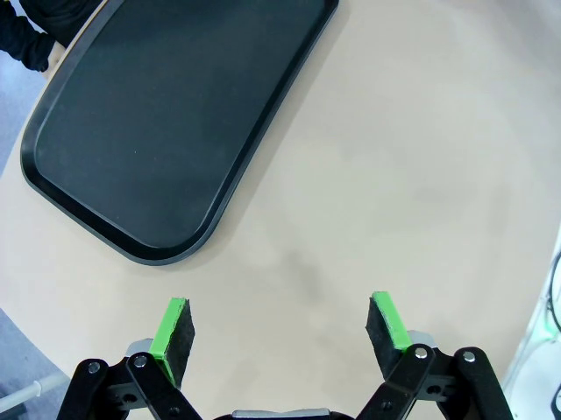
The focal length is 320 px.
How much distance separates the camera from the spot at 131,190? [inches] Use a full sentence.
From the lens, the spot at 131,190 is about 10.3 in away.
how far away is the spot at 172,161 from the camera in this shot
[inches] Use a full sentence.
Looking through the camera, the spot at 172,161 is about 10.4 in away.
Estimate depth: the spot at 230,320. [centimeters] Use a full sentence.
From the viewpoint of this photo, the spot at 230,320 is 24.8 cm away.
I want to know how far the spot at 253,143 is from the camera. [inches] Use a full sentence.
From the lens, the spot at 253,143 is about 9.9 in away.
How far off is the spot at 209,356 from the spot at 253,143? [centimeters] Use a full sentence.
As the crow flies, the spot at 253,143 to the spot at 209,356 is 18.1 cm.
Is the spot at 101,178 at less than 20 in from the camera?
yes
